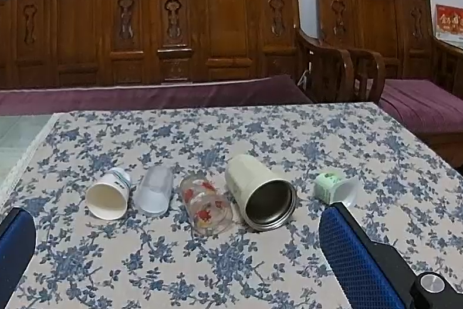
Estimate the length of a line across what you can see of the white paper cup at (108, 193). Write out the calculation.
Actual size: about 7.2 cm
Opposite edges: (86, 190), (129, 196)
Size in pixels = sqrt((129 - 86)^2 + (196 - 190)^2) = 43 px
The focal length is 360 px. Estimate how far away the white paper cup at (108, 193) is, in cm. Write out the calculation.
Distance = focal length * actual size / size in pixels = 360 * 7.2 / 43 = 60.3 cm
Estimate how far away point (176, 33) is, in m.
1.65
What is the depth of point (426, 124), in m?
1.10
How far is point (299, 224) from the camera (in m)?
0.55
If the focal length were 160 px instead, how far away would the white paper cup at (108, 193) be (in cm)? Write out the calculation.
Distance = focal length * actual size / size in pixels = 160 * 7.2 / 43 = 26.8 cm
